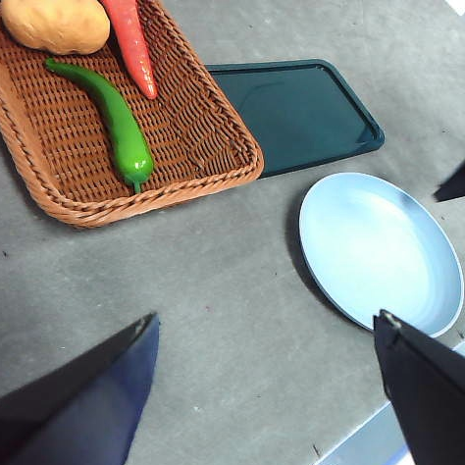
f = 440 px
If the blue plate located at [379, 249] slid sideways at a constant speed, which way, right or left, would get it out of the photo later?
left

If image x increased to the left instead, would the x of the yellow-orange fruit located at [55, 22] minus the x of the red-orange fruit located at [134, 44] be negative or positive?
positive

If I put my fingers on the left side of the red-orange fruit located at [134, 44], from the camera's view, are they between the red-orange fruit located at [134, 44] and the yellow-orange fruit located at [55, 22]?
yes

